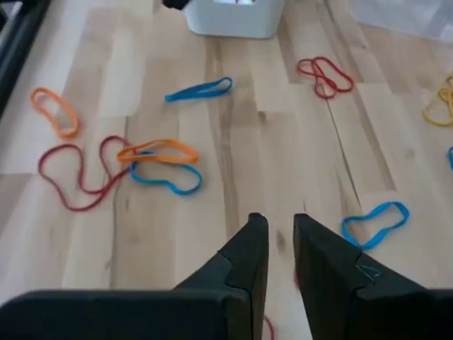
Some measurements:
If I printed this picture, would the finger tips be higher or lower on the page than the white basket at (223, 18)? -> lower
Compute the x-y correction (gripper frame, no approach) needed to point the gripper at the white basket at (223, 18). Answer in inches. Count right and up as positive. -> [-2.0, 4.3]
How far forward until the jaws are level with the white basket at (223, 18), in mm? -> 339
